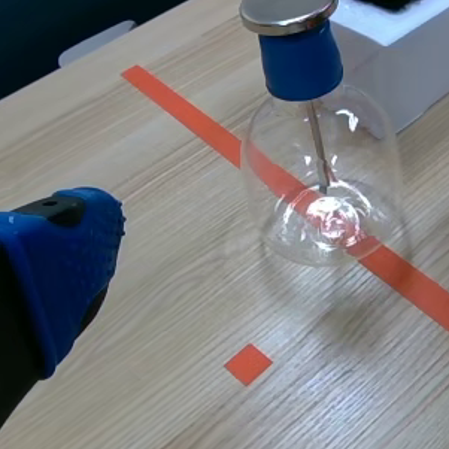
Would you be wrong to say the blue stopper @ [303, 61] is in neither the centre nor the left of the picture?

no

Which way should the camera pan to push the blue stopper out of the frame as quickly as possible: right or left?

left

